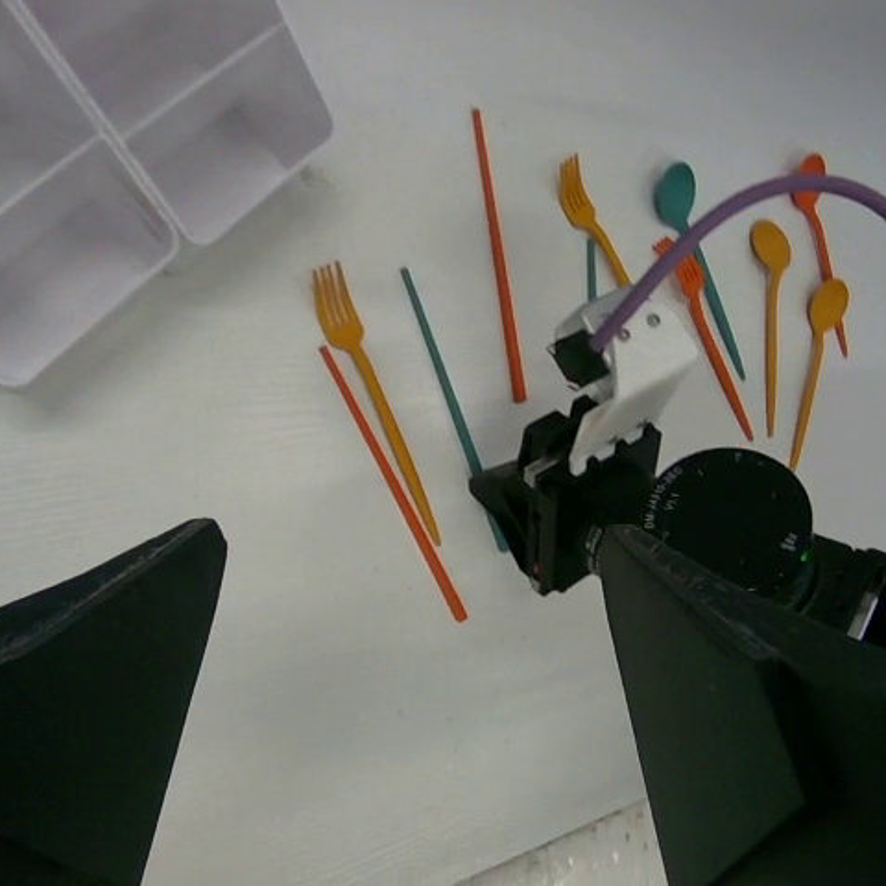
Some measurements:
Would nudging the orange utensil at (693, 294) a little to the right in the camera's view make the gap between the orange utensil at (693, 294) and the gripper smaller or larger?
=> Larger
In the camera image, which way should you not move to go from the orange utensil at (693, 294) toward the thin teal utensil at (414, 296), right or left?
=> Right
